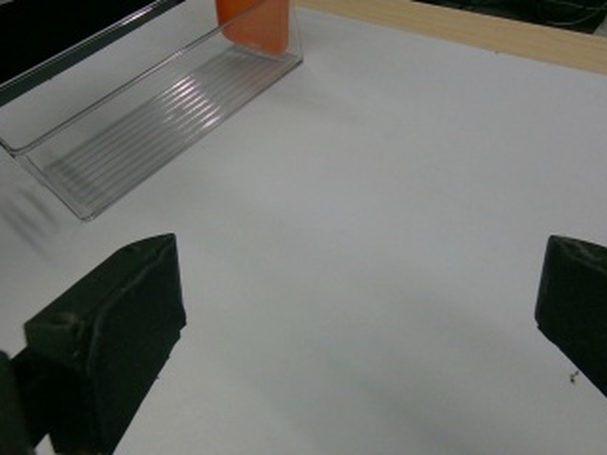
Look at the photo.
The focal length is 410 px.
point (348, 19) or point (346, 340) farther away ... Point (348, 19).
lens-to-point (478, 321) distance ... 21.6 centimetres.
point (604, 344) depth ... 7.4 centimetres.
point (501, 382) distance to camera ... 19.6 centimetres.
